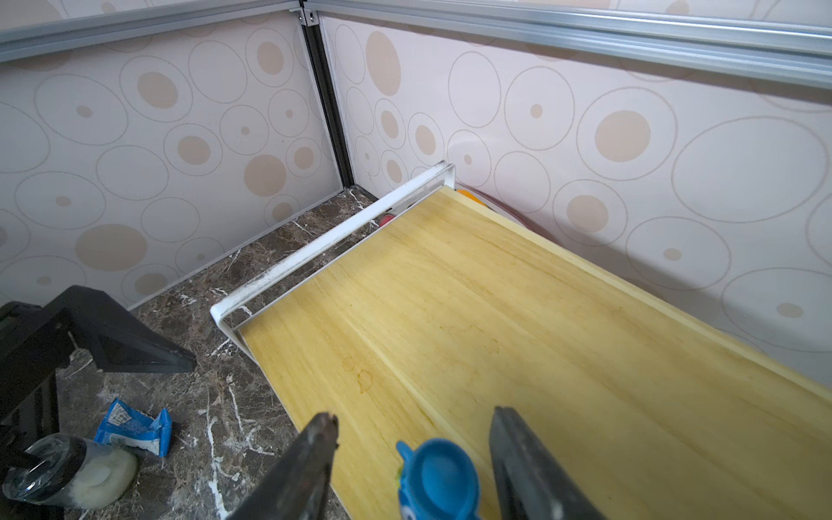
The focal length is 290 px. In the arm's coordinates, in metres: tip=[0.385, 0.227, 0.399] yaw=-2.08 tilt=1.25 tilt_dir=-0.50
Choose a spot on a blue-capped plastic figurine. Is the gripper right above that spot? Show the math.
Blue-capped plastic figurine: pixel (439, 479)
Where the gripper would land: (416, 430)
Error right in the image ≈ 0.007 m
Error up in the image ≈ -0.013 m
Image right, in the arm's axes = (cos(yaw), sin(yaw)) = (cos(-2.08), sin(-2.08)) = (-0.487, -0.873)
Image up, in the arm's axes = (-sin(yaw), cos(yaw)) = (0.873, -0.487)
Move = error right × image right + error up × image up = 0.007 × (-0.487, -0.873) + (-0.013) × (0.873, -0.487) = (-0.015, 0.000) m
Goal = tip + move = (0.385, 0.227) + (-0.015, 0.000) = (0.370, 0.227) m
Distance to move = √((-0.015)² + 0.000²) = 0.015 m
Lined up (within 0.02 m)? 0.015 < 0.02, so yes
